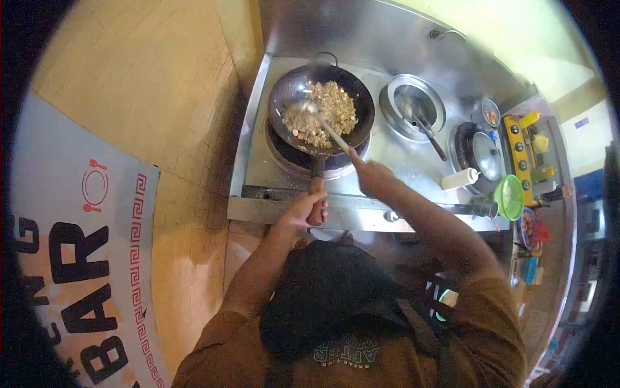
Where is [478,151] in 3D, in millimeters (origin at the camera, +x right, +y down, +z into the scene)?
(707, -175, 631)

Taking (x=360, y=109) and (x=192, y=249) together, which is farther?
(x=192, y=249)

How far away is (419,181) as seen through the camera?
712 millimetres

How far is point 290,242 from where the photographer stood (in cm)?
47.4

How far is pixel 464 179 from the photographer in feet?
1.86

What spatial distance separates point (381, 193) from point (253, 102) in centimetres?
59.0

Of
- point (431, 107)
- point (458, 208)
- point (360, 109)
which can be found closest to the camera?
point (360, 109)

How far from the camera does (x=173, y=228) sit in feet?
2.00

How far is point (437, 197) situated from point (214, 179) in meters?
1.07

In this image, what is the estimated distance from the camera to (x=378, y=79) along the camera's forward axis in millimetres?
761

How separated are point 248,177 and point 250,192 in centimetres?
5.3

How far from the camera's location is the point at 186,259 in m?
0.68

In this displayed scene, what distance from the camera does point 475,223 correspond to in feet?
2.10

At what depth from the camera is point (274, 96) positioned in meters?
0.61

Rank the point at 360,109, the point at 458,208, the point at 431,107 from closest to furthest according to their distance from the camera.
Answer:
the point at 360,109
the point at 458,208
the point at 431,107

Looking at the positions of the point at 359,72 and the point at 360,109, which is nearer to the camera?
the point at 360,109

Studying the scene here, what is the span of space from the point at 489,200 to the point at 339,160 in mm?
752

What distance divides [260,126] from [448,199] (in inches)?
32.92

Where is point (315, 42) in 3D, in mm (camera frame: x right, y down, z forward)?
(1, -741, 787)

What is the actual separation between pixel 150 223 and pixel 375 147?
862 mm

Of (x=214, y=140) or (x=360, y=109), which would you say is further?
(x=214, y=140)

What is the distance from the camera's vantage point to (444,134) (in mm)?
776

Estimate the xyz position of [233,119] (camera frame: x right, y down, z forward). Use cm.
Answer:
(-49.4, -43.6, 107.9)
